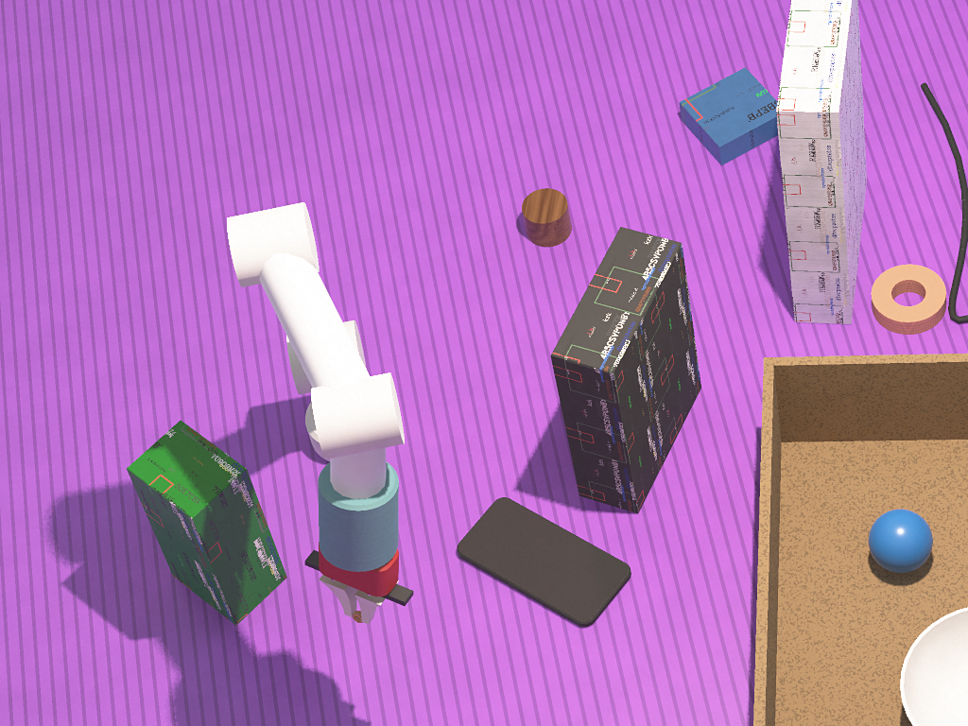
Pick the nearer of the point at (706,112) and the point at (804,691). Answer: point at (804,691)
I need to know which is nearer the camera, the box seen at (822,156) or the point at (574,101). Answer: box seen at (822,156)
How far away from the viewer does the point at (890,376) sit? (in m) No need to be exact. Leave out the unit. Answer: 2.4
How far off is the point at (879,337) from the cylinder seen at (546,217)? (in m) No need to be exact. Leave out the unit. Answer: 0.3
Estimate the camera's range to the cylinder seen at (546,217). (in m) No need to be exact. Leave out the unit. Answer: 2.6
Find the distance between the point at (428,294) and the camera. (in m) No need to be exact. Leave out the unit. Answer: 2.6
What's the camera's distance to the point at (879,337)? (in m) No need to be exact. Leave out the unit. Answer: 2.5
